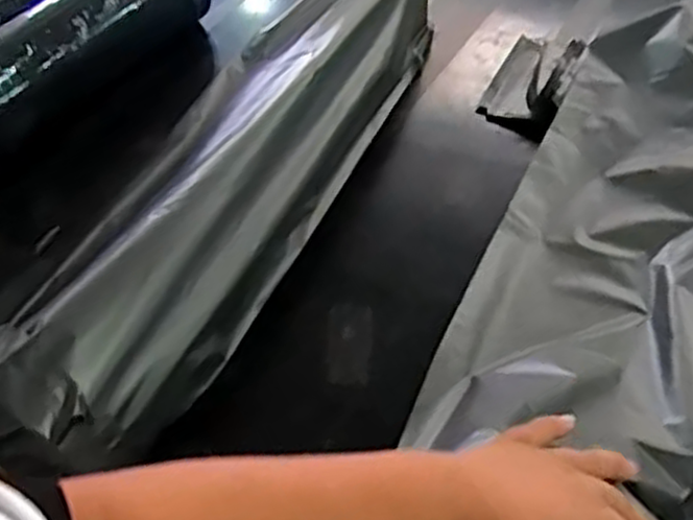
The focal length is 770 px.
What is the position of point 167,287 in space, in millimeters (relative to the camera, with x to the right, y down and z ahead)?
(-154, 24, 650)

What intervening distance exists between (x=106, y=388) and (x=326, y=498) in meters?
0.26

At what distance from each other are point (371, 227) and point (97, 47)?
43.3 centimetres

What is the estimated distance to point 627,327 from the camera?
78.6cm

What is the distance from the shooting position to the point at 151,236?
0.67 m

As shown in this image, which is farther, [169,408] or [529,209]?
[529,209]

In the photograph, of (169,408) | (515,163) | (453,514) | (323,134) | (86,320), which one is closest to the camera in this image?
(453,514)

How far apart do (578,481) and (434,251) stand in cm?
42.2

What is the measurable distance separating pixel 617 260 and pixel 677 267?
0.06 m

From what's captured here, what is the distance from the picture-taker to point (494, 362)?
73.4cm

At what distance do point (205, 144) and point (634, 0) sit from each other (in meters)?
0.78

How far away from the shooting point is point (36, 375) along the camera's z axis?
555mm

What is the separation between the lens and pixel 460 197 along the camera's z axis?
0.94 metres

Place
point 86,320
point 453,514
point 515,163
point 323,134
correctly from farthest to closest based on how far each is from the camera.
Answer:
point 515,163, point 323,134, point 86,320, point 453,514

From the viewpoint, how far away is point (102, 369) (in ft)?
1.90

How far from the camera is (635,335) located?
2.540 feet

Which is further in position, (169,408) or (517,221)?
(517,221)

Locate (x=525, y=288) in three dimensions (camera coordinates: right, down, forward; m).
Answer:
(0.172, 0.031, 0.808)

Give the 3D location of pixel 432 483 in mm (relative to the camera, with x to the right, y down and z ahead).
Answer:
(42, 114, 396)

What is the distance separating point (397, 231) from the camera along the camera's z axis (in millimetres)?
906

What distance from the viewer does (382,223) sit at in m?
0.92

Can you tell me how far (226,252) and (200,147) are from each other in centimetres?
13.0
